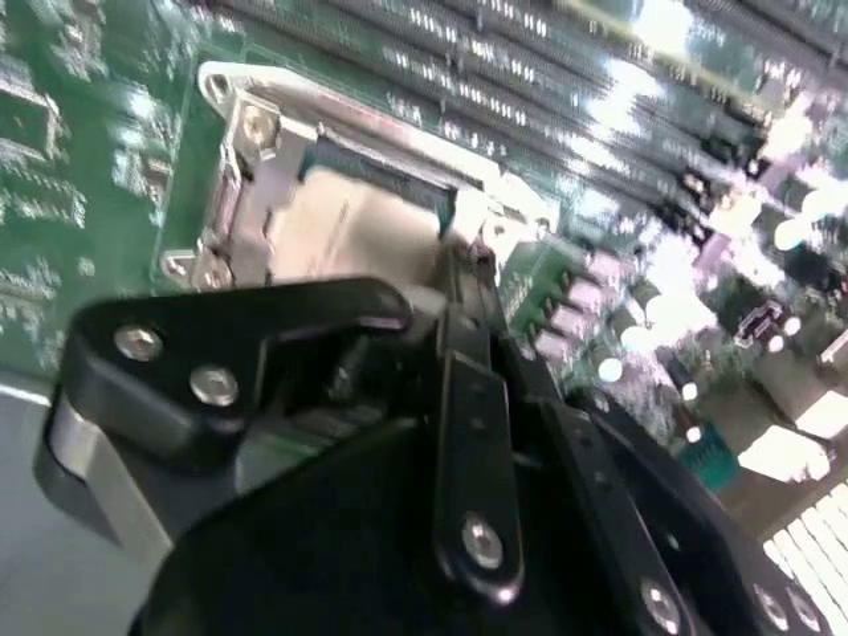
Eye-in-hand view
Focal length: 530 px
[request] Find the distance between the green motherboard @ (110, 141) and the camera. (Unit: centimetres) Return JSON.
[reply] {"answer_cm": 13.8}
